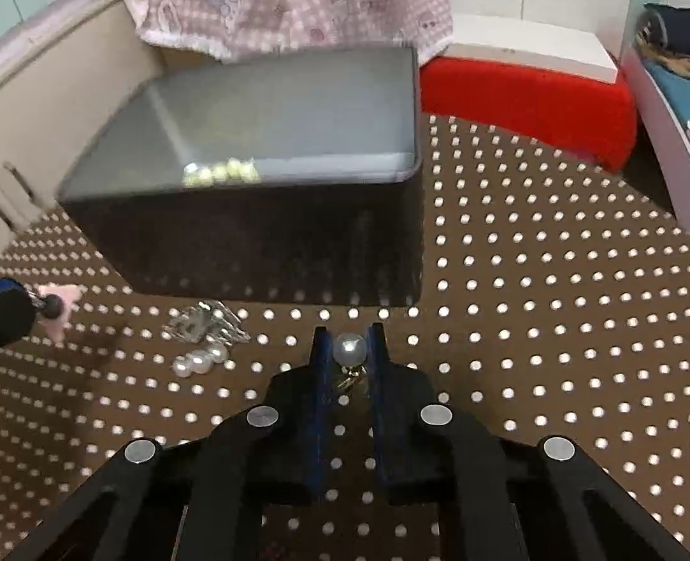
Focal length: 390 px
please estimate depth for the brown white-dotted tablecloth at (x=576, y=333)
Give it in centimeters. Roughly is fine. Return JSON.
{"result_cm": 14}
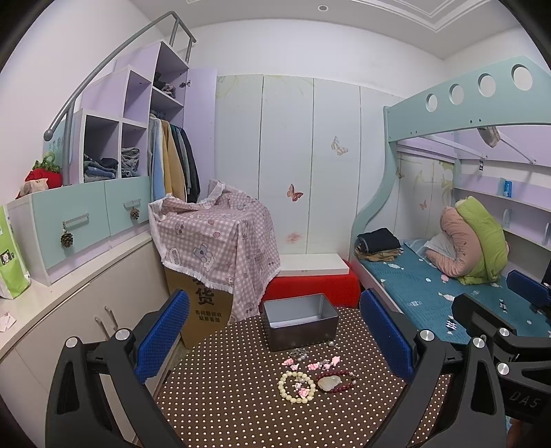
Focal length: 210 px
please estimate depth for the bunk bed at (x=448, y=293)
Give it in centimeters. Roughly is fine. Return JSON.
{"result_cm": 94}
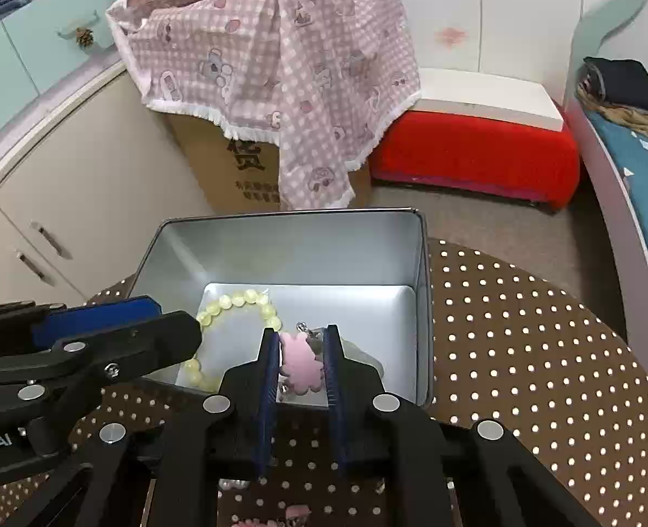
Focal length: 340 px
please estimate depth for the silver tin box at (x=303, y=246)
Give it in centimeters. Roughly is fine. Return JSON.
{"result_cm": 18}
